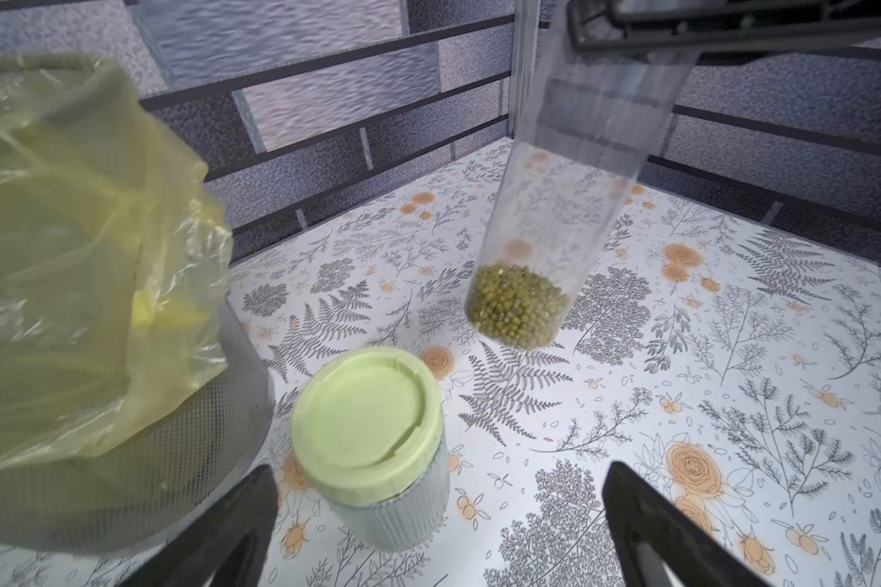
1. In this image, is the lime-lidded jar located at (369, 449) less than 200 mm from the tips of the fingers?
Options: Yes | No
Yes
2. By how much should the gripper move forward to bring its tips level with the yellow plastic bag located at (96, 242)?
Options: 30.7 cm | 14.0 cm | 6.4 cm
6.4 cm
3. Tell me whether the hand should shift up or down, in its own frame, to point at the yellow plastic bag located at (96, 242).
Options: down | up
up
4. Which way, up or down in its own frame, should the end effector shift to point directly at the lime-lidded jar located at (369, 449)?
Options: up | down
down
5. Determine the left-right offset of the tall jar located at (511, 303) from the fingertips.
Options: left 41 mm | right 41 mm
right 41 mm
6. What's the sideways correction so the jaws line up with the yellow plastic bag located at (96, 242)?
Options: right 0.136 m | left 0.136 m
left 0.136 m
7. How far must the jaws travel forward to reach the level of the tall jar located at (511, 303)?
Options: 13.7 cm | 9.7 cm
9.7 cm
